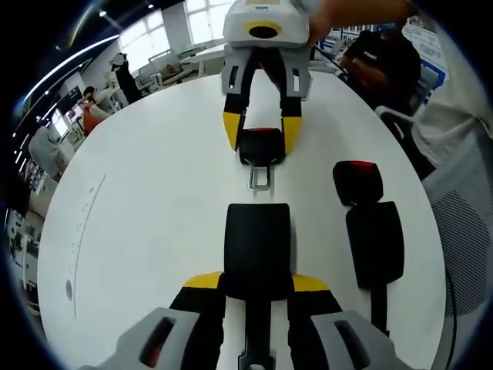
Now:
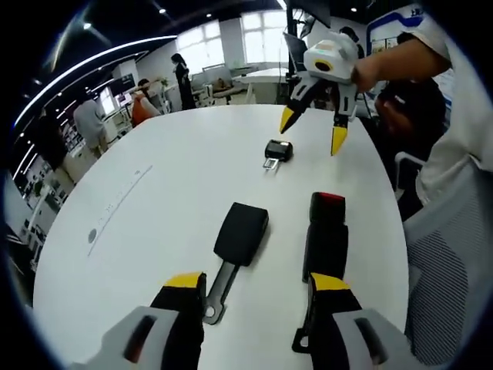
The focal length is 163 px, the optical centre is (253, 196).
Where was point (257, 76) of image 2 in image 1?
[207, 53]
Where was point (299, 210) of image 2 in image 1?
[321, 191]
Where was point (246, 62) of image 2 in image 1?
[193, 43]
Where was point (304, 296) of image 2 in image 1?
[362, 301]
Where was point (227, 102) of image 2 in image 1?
[177, 85]
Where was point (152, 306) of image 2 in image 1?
on the gripper
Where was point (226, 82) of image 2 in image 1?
[174, 67]
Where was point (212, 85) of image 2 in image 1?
[161, 73]
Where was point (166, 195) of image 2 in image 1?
[129, 212]
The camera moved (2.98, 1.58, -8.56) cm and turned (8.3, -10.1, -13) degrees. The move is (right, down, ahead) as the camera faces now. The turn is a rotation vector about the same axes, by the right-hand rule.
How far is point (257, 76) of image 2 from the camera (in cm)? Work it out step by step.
In image 1: (207, 53)
Lens distortion: too large to triangulate
Depth by eye: about 154.7 cm
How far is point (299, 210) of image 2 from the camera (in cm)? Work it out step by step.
In image 1: (321, 191)
Lens distortion: too large to triangulate
Depth by eye: about 23.2 cm
